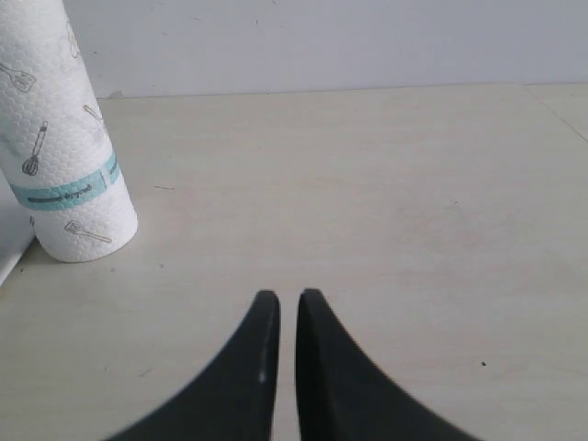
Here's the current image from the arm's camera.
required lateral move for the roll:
left
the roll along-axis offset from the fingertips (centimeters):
22
